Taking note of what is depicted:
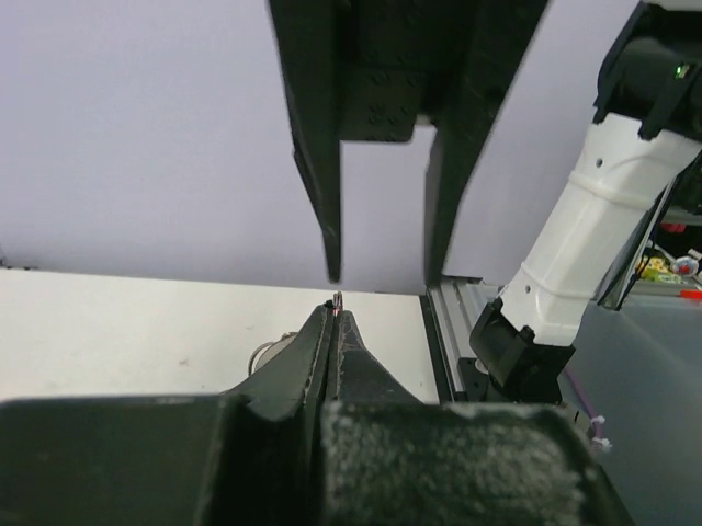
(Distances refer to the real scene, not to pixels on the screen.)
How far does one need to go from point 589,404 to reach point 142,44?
2.401ft

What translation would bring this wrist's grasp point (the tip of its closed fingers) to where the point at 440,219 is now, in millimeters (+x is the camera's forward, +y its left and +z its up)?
(26, -42, 37)

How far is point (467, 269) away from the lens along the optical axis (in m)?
0.734

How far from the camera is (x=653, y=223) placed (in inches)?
24.85

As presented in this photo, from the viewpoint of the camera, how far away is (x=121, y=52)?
1.869ft

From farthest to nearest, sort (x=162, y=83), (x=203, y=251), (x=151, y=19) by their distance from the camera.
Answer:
(x=203, y=251), (x=162, y=83), (x=151, y=19)

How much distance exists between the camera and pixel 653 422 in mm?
503

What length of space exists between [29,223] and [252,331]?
1.444 ft

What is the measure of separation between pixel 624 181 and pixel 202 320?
1.722 ft

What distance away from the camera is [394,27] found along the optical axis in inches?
6.20

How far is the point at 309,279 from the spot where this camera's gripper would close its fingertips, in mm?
604

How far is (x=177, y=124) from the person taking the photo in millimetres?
618

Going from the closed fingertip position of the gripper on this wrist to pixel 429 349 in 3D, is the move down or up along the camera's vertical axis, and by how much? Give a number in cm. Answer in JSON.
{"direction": "down", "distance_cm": 9.4}

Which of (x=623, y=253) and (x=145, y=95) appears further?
(x=623, y=253)

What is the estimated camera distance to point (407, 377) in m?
0.540

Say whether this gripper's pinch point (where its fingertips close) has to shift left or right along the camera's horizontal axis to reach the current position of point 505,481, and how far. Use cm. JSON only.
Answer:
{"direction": "right", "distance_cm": 1.6}

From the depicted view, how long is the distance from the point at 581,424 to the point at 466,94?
47.3 centimetres

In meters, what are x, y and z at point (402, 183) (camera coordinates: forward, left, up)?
(0.658, -0.081, 0.129)

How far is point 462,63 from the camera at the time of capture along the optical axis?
151 mm

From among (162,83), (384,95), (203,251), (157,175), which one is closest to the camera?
(384,95)

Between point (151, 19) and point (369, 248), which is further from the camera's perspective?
point (369, 248)

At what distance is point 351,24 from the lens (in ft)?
0.513

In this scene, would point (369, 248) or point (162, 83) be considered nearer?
point (162, 83)

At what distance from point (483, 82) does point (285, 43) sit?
2.74 inches

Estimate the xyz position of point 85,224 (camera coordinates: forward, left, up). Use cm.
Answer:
(70.3, 43.4, 7.2)

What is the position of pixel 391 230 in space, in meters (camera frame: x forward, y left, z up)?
(0.700, -0.068, 0.060)

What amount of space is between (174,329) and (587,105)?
648mm
